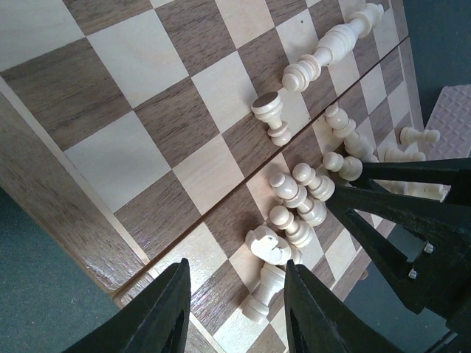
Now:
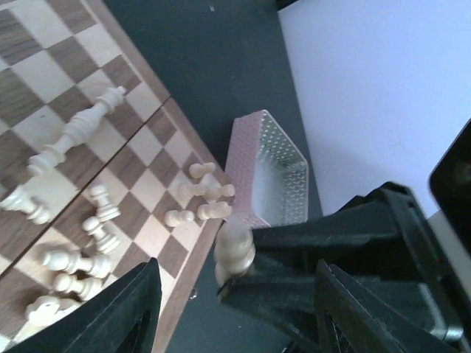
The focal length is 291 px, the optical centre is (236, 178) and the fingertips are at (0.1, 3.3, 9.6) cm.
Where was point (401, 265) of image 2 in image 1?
out of view
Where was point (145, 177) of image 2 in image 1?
[365, 125]
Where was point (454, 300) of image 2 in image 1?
out of view
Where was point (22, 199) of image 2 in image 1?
[277, 111]
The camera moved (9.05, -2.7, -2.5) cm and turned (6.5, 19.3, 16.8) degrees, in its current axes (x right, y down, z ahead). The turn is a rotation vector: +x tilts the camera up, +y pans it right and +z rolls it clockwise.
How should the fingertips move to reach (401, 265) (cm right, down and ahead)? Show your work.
Match in image 1: out of view, so can't triangulate
Estimated depth ~ 12.7 cm
Right of the camera = (x - centre x) * depth / focal length = (401 - 236) * 12.7 / 291 = 7.2 cm
Down from the camera = (y - centre y) * depth / focal length = (265 - 178) * 12.7 / 291 = 3.8 cm
Offset = (right, down, depth) - fingertips = (7.2, 3.8, 12.7) - (0.1, 3.3, 9.6) = (7.1, 0.5, 3.1) cm
Between the fingers? no
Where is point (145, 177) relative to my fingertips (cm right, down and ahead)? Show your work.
Match in image 1: (365, 125)
Lens distortion: small
With the camera's turn undone = (365, 125) rotated by (-6.5, -19.3, -16.8) degrees = (246, 143)
Disparity in x = 246 - 145 = 101 px
Pixels from centre = 246 - 236 = 10 px
Depth = (focal length * move right - pixels from centre * move ahead) / disparity = (291 * 9.05 - 10 * (-2.5)) / 101 = (2633.55 - (-25)) / 101 = 2658.55 / 101 = 26.3 cm
Right of the camera = (x - centre x) * depth / focal length = (145 - 236) * 26.3 / 291 = -8.2 cm
Down from the camera = (y - centre y) * depth / focal length = (177 - 178) * 26.3 / 291 = -0.1 cm
Offset = (right, down, depth) - fingertips = (-8.2, -0.1, 26.3) - (0.1, 3.3, 9.6) = (-8.3, -3.4, 16.7) cm
Between the fingers? no
